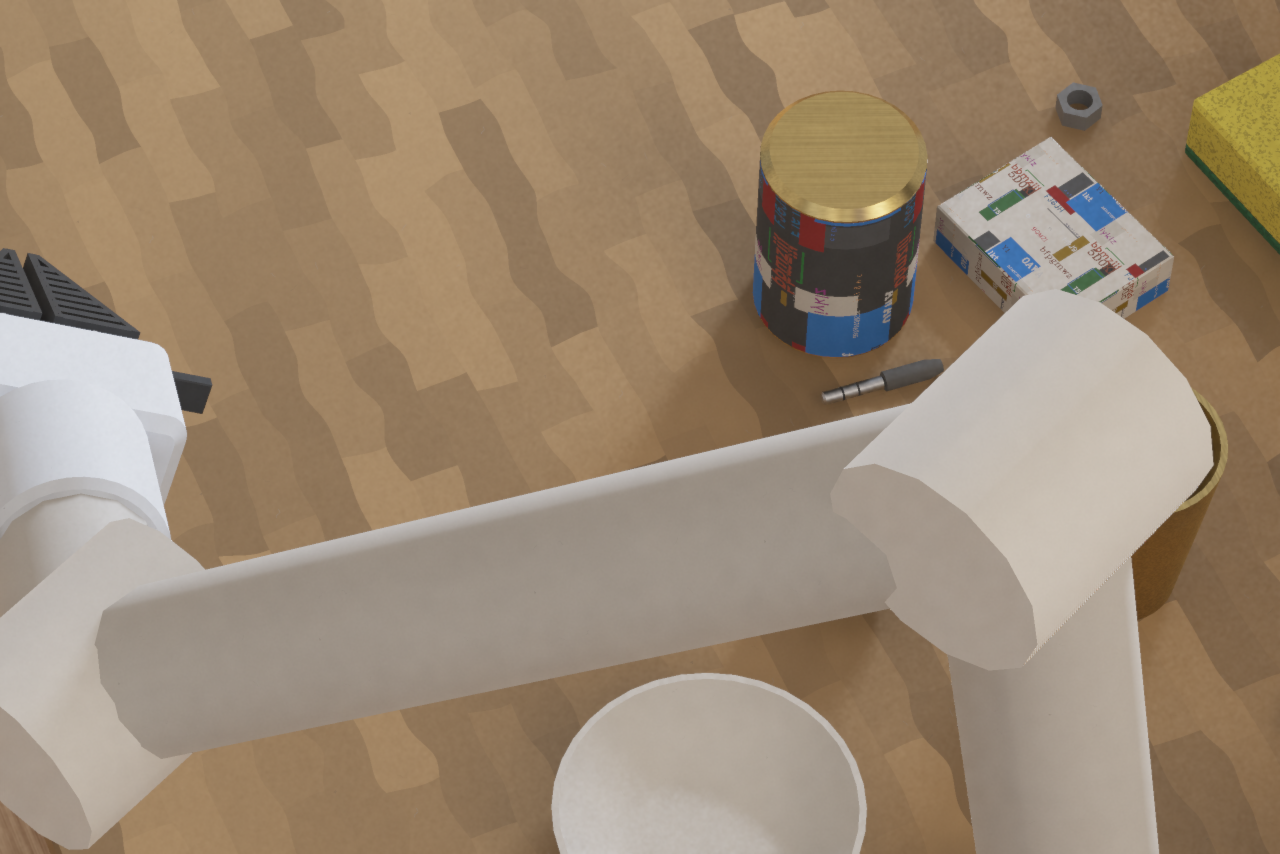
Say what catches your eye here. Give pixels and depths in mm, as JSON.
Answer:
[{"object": "plug", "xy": [886, 380], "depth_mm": 1996}, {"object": "nut", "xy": [1079, 97], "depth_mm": 2097}]

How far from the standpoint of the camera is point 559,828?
72.23 inches

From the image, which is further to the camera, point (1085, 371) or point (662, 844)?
point (662, 844)

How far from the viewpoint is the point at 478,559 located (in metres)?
1.307

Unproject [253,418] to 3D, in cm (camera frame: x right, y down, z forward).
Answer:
(-17.5, -0.4, 199.1)

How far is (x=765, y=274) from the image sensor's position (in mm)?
1989

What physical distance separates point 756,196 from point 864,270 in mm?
125

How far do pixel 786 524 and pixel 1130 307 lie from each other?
80.3 cm

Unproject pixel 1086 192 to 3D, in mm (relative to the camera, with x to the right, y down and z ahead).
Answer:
(206, -108, 2035)

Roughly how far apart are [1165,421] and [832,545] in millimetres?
100

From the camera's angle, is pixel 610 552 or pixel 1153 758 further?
pixel 1153 758

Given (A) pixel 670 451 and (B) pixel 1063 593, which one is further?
(A) pixel 670 451

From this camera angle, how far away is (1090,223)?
2024 mm

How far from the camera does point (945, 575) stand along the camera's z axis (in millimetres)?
1216

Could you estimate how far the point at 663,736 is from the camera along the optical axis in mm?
1883

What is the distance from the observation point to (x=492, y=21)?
6.974 ft

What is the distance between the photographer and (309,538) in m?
1.954

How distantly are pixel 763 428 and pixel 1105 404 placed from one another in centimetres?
78.4
